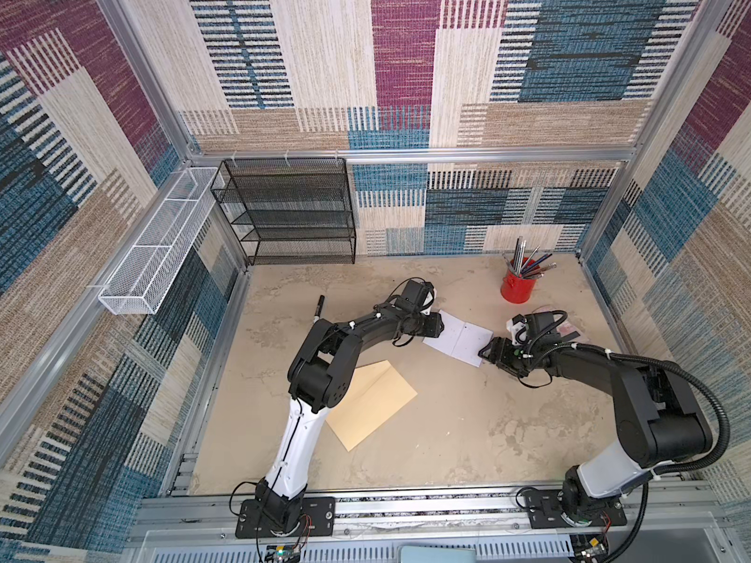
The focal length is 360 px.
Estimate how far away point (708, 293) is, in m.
0.76
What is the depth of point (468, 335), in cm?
103.1
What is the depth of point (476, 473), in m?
0.80
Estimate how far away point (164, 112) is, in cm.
83.9
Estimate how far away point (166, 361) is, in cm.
86.1
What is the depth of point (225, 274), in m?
1.16
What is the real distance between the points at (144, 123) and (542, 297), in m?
1.14
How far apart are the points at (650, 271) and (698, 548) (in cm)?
62.1
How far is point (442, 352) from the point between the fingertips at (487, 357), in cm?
12.2
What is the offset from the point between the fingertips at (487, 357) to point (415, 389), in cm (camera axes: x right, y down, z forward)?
-19.6, 7.5, -3.9
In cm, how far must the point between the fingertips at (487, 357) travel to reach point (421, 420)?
24.2
